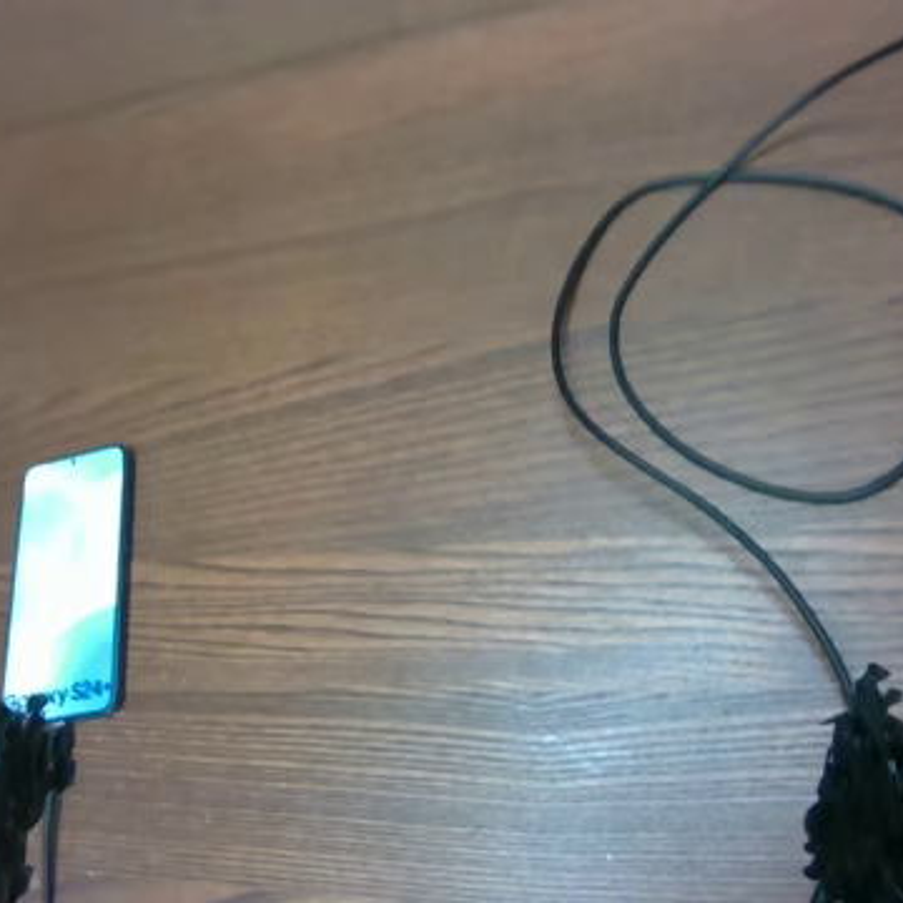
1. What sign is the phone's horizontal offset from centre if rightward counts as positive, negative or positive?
negative
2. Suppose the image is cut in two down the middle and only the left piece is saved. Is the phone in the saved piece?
yes
